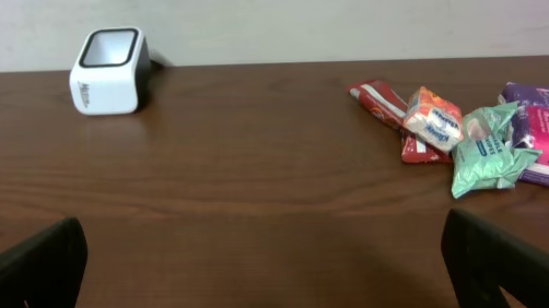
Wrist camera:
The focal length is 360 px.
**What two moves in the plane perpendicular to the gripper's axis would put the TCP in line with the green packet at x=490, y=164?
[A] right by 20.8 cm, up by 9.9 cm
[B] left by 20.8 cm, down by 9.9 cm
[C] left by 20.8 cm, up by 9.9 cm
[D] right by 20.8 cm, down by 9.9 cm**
D

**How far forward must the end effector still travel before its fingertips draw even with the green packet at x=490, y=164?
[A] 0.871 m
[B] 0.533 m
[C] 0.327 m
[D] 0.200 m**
D

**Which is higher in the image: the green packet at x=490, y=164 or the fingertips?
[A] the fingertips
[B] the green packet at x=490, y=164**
B

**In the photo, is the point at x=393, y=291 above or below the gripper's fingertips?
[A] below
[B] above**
A

